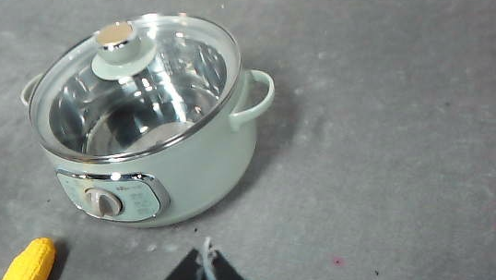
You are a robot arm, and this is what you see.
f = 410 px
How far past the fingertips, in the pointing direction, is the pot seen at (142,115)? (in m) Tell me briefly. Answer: About 0.438 m.
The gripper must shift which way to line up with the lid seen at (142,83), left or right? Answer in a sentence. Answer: Pretty sure it's left.
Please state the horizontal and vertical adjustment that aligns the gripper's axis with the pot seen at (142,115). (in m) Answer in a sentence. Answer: Shift 0.088 m left and 0.054 m down.
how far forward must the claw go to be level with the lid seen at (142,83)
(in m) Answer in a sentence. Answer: It's 0.420 m.
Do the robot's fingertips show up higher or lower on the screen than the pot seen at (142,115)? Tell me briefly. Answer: The robot's fingertips are lower in the camera image.
